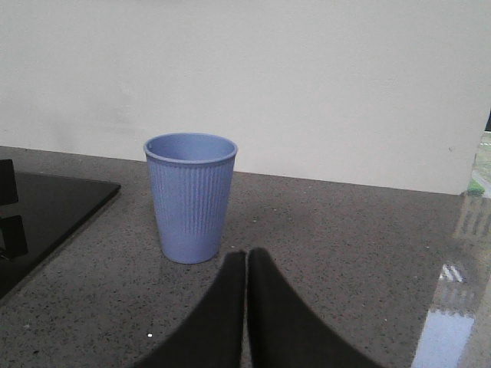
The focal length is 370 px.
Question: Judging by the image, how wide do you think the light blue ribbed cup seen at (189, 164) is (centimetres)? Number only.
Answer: 6.5

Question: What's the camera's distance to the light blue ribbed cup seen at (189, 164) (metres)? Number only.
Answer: 0.295

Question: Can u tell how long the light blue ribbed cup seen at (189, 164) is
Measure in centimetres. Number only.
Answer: 12.6

